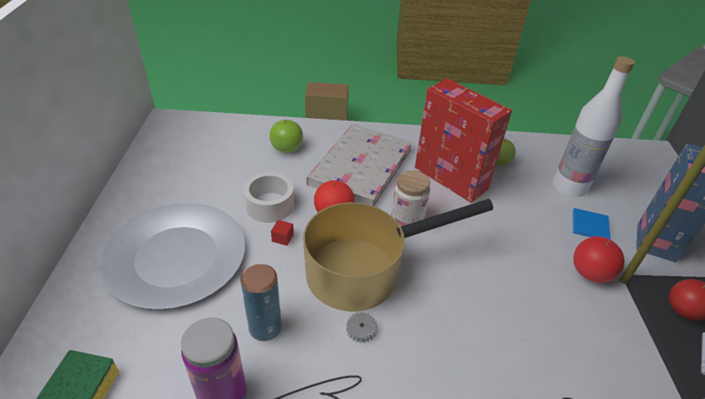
What's the distance from my viewpoint to the jar @ column 213, row 360? In cm, please. Roughly is fine. Number only.
62
How far away from the viewer does the tile @ column 590, row 224 sit? In cm, please. Roughly is fine. Number only.
103
Does the pot @ column 363, row 251 fall at a range of less than 60 centimetres from the camera?
nope
How far away from the viewer does the spot at column 589, row 227 sit? In cm, please. Roughly is fine. Number only.
102
